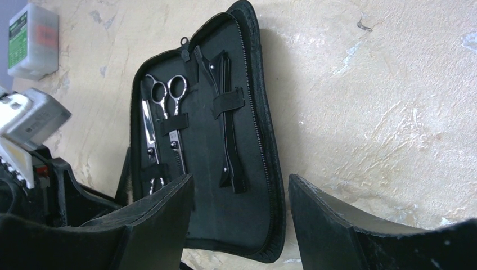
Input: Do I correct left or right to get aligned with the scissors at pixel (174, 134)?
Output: Left, as far as I can tell.
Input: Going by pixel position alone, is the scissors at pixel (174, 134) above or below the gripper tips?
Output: In the photo, the scissors at pixel (174, 134) is above the gripper tips.
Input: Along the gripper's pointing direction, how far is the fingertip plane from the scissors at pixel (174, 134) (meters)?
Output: That'd be 0.099 meters.
